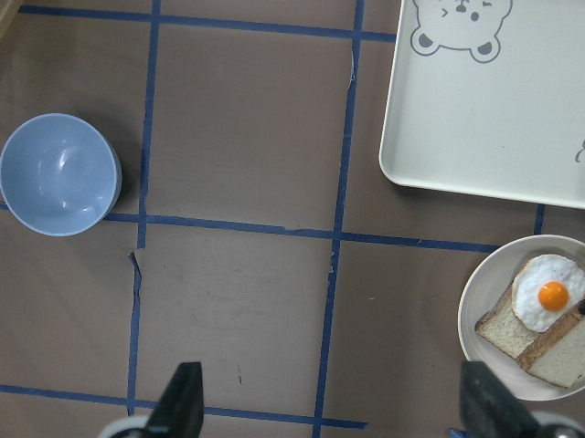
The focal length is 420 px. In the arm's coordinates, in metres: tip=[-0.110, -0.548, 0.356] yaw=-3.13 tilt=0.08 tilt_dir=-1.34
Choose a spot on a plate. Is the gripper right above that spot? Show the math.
Plate: pixel (496, 271)
Going straight down, the gripper lands at: (313, 256)
Error right in the picture ≈ 0.221 m
Error up in the picture ≈ -0.021 m
Picture right, in the arm's axes = (cos(yaw), sin(yaw)) = (cos(-3.13), sin(-3.13)) = (-1.000, -0.012)
Picture up, in the arm's axes = (-sin(yaw), cos(yaw)) = (0.012, -1.000)
Move = error right × picture right + error up × picture up = 0.221 × (-1.000, -0.012) + (-0.021) × (0.012, -1.000) = (-0.221, 0.018) m
Target = tip + move = (-0.110, -0.548) + (-0.221, 0.018) = (-0.331, -0.530) m
Length of the move = √((-0.221)² + 0.018²) = 0.222 m
Lined up (within 0.02 m)? 0.222 ≥ 0.02, so no
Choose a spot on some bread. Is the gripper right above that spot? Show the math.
Bread: pixel (498, 326)
Going straight down, the gripper lands at: (313, 256)
Error right in the picture ≈ 0.217 m
Error up in the picture ≈ -0.084 m
Picture right, in the arm's axes = (cos(yaw), sin(yaw)) = (cos(-3.13), sin(-3.13)) = (-1.000, -0.012)
Picture up, in the arm's axes = (-sin(yaw), cos(yaw)) = (0.012, -1.000)
Move = error right × picture right + error up × picture up = 0.217 × (-1.000, -0.012) + (-0.084) × (0.012, -1.000) = (-0.218, 0.081) m
Target = tip + move = (-0.110, -0.548) + (-0.218, 0.081) = (-0.328, -0.467) m
Length of the move = √((-0.218)² + 0.081²) = 0.233 m
Lined up (within 0.02 m)? 0.233 ≥ 0.02, so no
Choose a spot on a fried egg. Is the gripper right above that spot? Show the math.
Fried egg: pixel (549, 286)
Going straight down, the gripper lands at: (313, 256)
Error right in the picture ≈ 0.270 m
Error up in the picture ≈ -0.035 m
Picture right, in the arm's axes = (cos(yaw), sin(yaw)) = (cos(-3.13), sin(-3.13)) = (-1.000, -0.012)
Picture up, in the arm's axes = (-sin(yaw), cos(yaw)) = (0.012, -1.000)
Move = error right × picture right + error up × picture up = 0.270 × (-1.000, -0.012) + (-0.035) × (0.012, -1.000) = (-0.270, 0.032) m
Target = tip + move = (-0.110, -0.548) + (-0.270, 0.032) = (-0.380, -0.516) m
Length of the move = √((-0.270)² + 0.032²) = 0.272 m
Lined up (within 0.02 m)? 0.272 ≥ 0.02, so no
